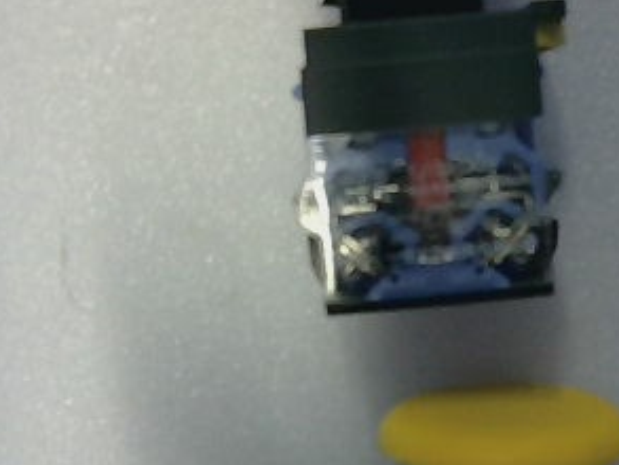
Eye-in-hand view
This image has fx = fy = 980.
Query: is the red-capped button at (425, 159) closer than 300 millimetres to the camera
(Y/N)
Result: Y.
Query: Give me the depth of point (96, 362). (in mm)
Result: 170
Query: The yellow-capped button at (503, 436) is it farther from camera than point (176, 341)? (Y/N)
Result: N.
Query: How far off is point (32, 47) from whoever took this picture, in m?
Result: 0.168
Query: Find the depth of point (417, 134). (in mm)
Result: 132
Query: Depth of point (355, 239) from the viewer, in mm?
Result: 135
